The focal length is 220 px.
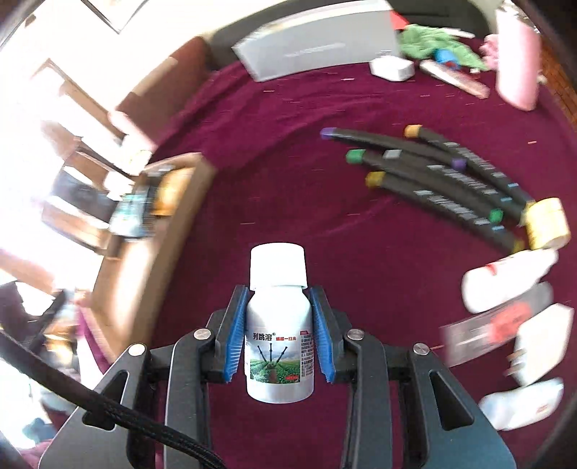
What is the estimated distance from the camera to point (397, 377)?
0.207 feet

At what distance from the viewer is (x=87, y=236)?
2101 mm

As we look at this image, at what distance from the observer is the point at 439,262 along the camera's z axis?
0.431 ft

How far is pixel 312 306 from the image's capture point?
104 mm

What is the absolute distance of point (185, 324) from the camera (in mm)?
214

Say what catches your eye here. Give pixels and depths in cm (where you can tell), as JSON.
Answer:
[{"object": "tray", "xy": [144, 259]}, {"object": "yellow roll", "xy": [546, 223]}, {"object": "green picture label", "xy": [279, 338], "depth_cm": 9.1}]

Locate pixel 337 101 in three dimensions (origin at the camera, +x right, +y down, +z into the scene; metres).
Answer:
(0.081, -0.181, 0.250)

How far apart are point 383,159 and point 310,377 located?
6.97 inches

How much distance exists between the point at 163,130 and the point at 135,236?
1243 millimetres

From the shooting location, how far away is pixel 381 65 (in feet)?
0.709

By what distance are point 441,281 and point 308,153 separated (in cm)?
18.5

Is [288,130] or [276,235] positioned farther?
[288,130]

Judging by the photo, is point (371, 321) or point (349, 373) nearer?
point (349, 373)

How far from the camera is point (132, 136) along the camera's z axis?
1129 millimetres

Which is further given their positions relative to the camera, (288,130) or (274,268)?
(288,130)

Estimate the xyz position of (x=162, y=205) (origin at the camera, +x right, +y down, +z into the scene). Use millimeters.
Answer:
(-159, -45, 278)

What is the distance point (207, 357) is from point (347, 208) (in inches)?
6.30

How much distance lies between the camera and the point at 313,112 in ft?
0.850
